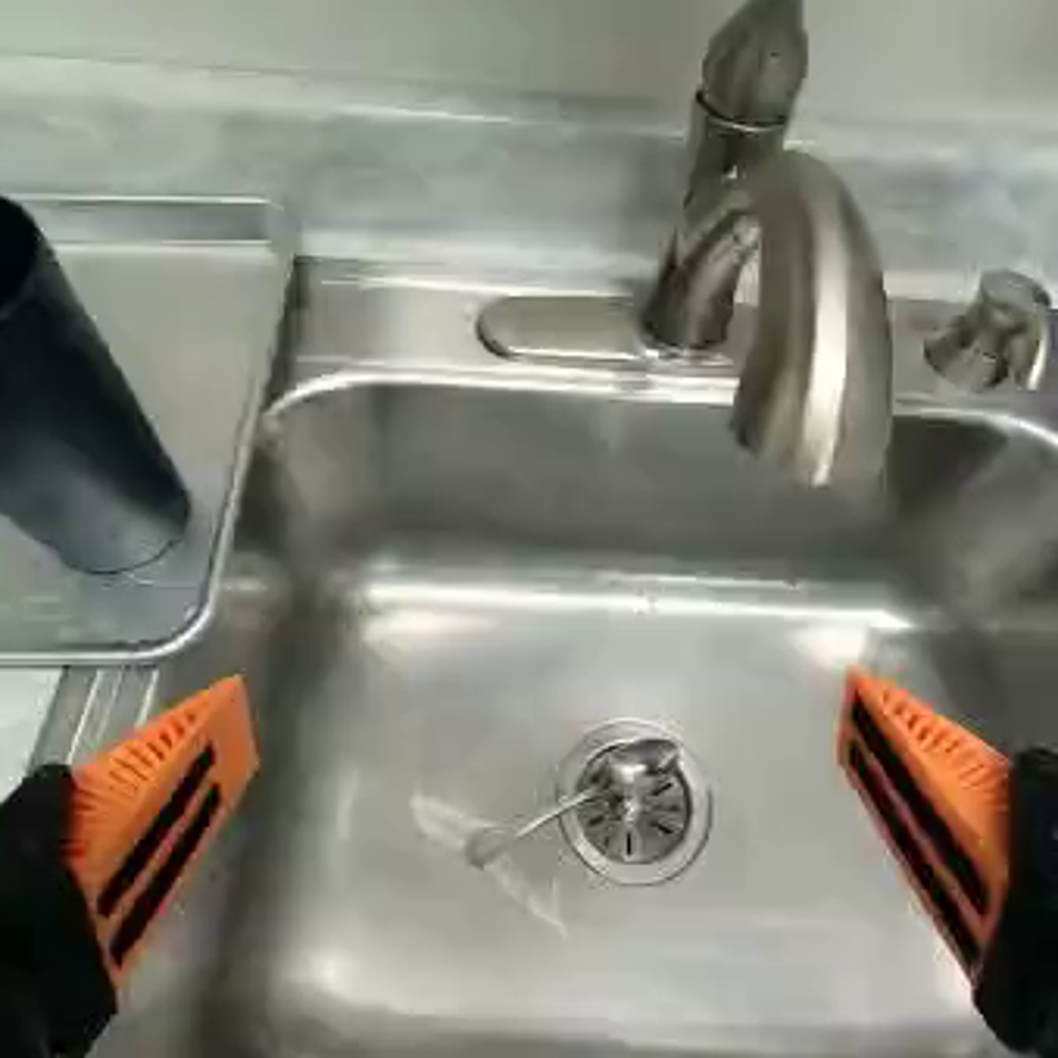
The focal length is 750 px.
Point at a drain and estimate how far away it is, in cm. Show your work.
Position in the image: (638, 841)
Endpoints: (585, 802), (710, 802)
Span in the image = 710 - 585 = 125 px
Real span ≈ 9.2 cm
Depth = focal length · real span / span in the image = 750 · 9.2 / 125 = 55.2 cm
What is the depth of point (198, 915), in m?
0.383
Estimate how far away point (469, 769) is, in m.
0.544
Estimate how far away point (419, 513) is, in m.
0.559
